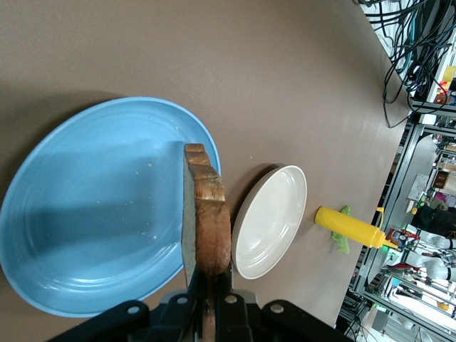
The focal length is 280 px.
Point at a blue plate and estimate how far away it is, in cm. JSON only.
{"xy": [86, 213], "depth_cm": 22.9}
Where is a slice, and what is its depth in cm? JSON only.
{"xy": [206, 213], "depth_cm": 14.0}
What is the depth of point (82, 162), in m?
0.21
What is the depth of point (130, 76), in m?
0.23
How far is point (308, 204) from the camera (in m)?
0.62
